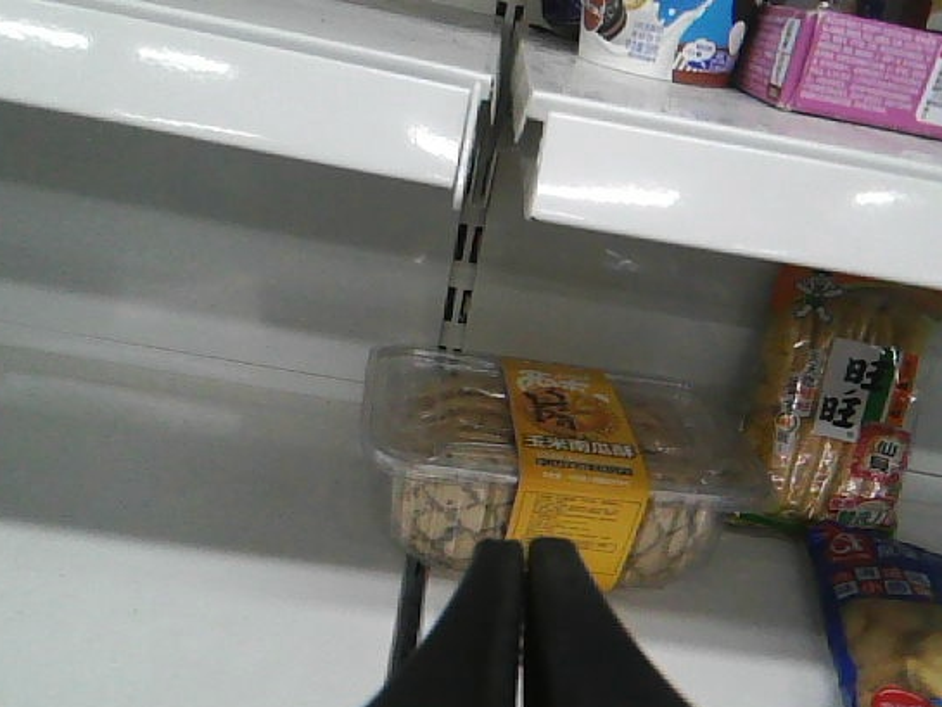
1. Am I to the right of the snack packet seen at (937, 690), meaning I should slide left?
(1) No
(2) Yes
1
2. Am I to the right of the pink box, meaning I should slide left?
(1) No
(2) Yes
1
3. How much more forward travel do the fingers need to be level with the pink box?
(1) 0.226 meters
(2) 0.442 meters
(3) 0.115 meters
1
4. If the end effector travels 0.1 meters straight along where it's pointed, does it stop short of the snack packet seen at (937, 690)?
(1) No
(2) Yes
2
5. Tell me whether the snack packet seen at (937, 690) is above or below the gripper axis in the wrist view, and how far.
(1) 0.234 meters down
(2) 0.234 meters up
1
